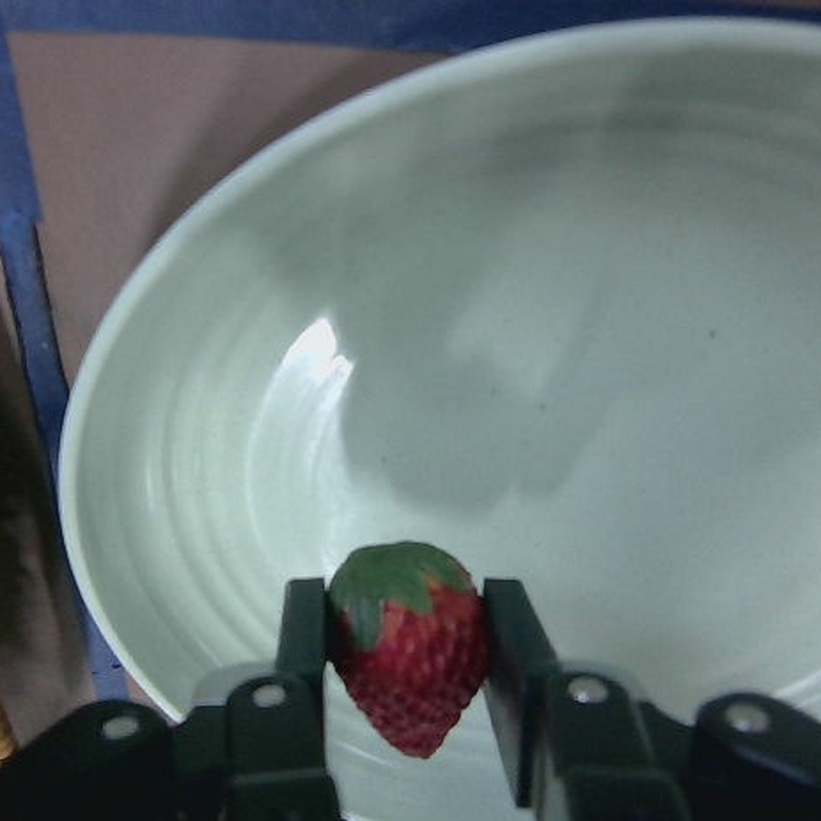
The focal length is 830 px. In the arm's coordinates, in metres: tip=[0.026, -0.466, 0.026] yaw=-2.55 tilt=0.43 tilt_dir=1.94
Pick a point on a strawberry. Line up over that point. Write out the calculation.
Strawberry: pixel (410, 648)
Going straight down, the gripper lands at: (406, 624)
Gap right in the image ≈ 0.001 m
Gap up in the image ≈ 0.016 m (measured in the arm's xy plane; from this camera angle, the point appears below the landing spot)
Image right, in the arm's axes = (cos(yaw), sin(yaw)) = (cos(-2.55), sin(-2.55)) = (-0.830, -0.558)
Image up, in the arm's axes = (-sin(yaw), cos(yaw)) = (0.558, -0.830)
Move = gap right × image right + gap up × image up = 0.001 × (-0.830, -0.558) + 0.016 × (0.558, -0.830) = (0.008, -0.014) m
Goal = tip + move = (0.026, -0.466) + (0.008, -0.014) = (0.034, -0.480) m
Distance to move = √(0.008² + (-0.014)²) = 0.016 m
Lined up before moving (within 0.02 m)? 0.016 < 0.02, so yes
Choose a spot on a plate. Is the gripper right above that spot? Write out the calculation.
Plate: pixel (548, 314)
Going straight down, the gripper lands at: (406, 624)
Gap right in the image ≈ 0.022 m
Gap up in the image ≈ 0.056 m
Image right, in the arm's axes = (cos(yaw), sin(yaw)) = (cos(-2.55), sin(-2.55)) = (-0.830, -0.558)
Image up, in the arm's axes = (-sin(yaw), cos(yaw)) = (0.558, -0.830)
Move = gap right × image right + gap up × image up = 0.022 × (-0.830, -0.558) + 0.056 × (0.558, -0.830) = (0.013, -0.059) m
Goal = tip + move = (0.026, -0.466) + (0.013, -0.059) = (0.039, -0.525) m
Distance to move = √(0.013² + (-0.059)²) = 0.060 m
Lined up (within 0.02 m)? 0.060 ≥ 0.02, so no
